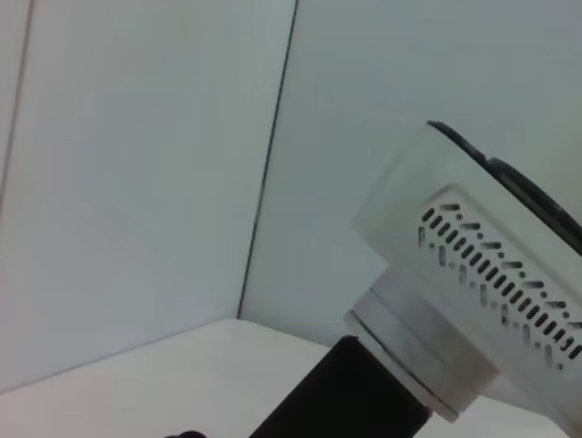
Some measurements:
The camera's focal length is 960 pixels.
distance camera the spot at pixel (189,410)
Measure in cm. ~78.9 centimetres
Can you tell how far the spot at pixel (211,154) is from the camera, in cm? ~94.6 centimetres
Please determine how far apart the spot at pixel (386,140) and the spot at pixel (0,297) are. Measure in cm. ~44.4 centimetres
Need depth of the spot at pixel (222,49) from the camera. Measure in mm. ~917 millimetres
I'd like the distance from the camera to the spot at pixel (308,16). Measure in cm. ~102.9 centimetres
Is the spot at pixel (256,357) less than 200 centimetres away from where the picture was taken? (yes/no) yes
